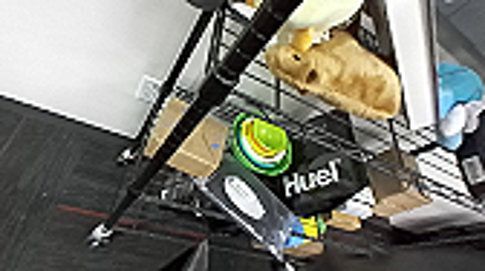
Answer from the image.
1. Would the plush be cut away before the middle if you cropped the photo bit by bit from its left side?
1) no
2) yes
1
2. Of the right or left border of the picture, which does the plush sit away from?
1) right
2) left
2
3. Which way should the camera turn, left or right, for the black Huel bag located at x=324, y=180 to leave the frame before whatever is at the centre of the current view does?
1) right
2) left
2
